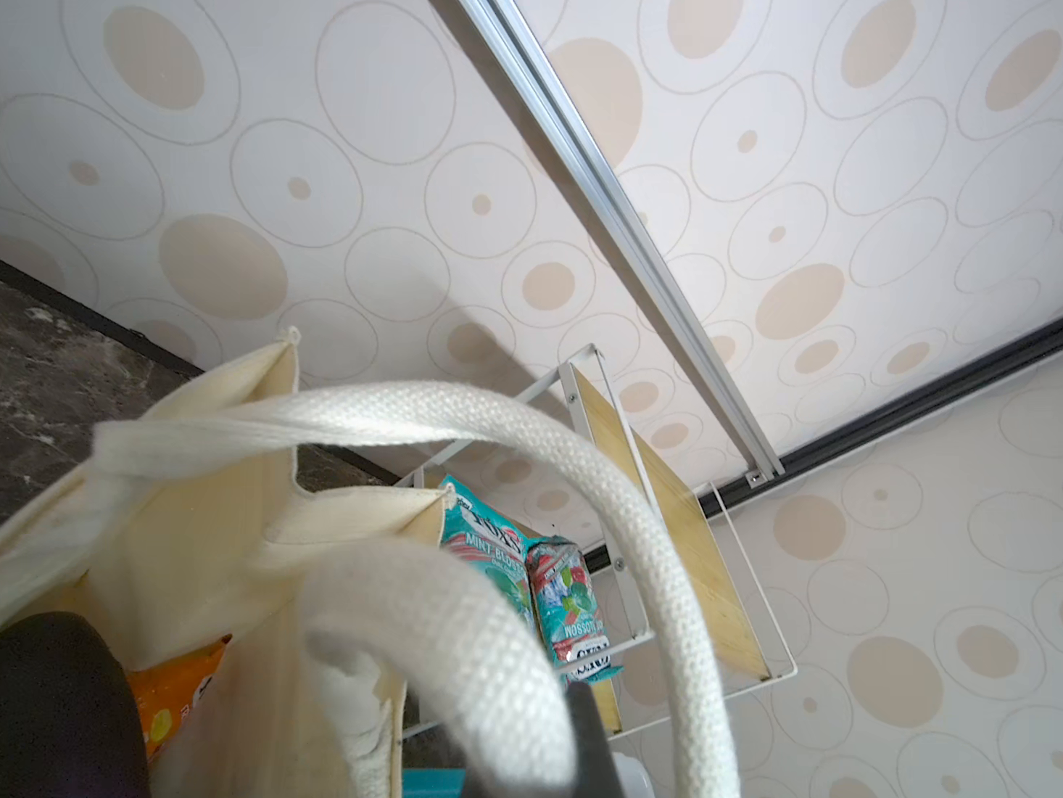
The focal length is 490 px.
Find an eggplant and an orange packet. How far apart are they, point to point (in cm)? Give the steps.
Eggplant: at (51, 702), depth: about 18.6 cm
Orange packet: at (167, 687), depth: about 25.2 cm
Offset in the image plane: about 2.7 cm
Depth offset = 25.2 - 18.6 = 6.6 cm
Distance = sqrt(offset in the image plane^2 + depth offset^2) = sqrt(2.7^2 + 6.6^2) = 7.1 cm
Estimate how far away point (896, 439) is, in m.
0.766
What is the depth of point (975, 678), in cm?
60.5
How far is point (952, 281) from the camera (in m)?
0.605
